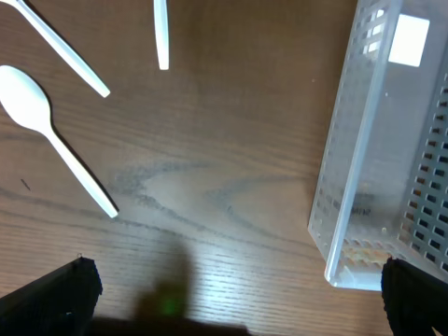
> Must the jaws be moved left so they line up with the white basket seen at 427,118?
no
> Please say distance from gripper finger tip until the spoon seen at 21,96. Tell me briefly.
I'd put it at 282 millimeters.
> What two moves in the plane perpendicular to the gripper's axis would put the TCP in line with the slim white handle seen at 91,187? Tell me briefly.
You'd move 142 millimeters left and 75 millimeters down.
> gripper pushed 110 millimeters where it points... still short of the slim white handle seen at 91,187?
yes
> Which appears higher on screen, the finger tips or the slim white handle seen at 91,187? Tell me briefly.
The slim white handle seen at 91,187 is higher in the photo.
